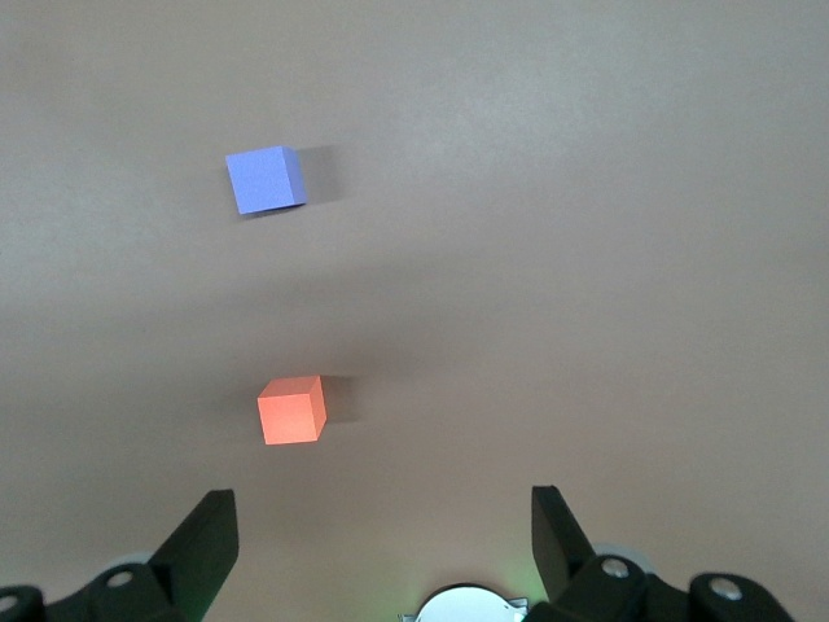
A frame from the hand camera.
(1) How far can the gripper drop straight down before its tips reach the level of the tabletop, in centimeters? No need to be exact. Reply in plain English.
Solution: The tips are 44 centimetres up.
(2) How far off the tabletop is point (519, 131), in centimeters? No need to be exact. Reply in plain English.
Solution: It's 0 centimetres up.
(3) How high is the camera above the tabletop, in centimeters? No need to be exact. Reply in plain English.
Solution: It's 59 centimetres up.
